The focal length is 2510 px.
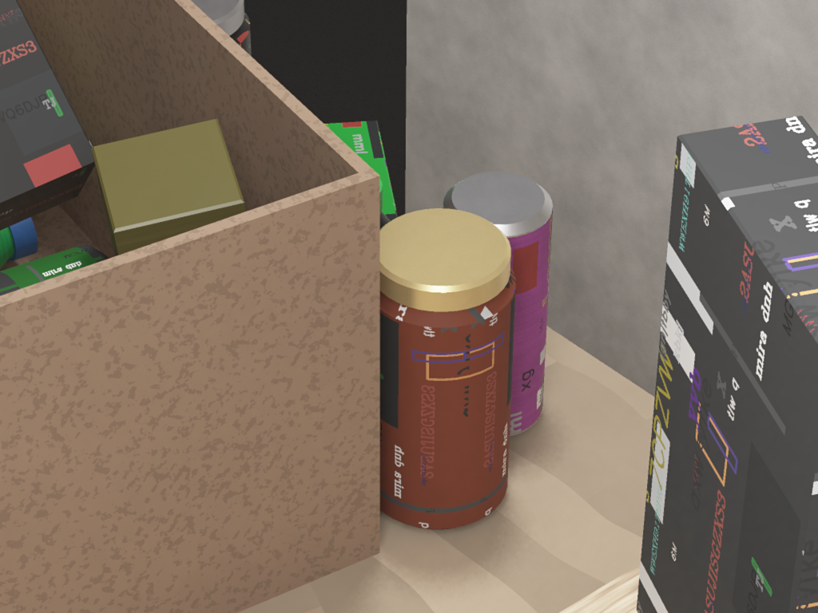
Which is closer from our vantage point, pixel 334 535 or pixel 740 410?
pixel 740 410

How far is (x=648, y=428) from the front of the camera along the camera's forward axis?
1284mm

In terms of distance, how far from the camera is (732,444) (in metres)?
0.64

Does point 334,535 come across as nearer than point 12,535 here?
No

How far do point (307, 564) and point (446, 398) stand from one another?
0.10 metres

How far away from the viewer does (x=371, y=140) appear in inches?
53.87

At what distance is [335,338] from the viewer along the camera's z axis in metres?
1.11

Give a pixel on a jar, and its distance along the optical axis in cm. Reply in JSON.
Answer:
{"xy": [445, 367], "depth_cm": 115.3}

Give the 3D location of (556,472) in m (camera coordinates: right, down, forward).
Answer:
(0.074, 0.083, 1.257)

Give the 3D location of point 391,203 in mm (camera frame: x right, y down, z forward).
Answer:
(-9, -54, 1320)

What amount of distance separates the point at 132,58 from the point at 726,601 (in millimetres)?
669

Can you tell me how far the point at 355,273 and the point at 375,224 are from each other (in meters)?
0.03

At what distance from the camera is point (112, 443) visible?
3.522 feet

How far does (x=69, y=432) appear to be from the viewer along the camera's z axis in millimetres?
1057

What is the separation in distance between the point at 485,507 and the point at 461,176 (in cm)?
73.1

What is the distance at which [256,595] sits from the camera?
117.6cm

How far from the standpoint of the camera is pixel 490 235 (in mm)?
1162

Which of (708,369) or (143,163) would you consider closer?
(708,369)
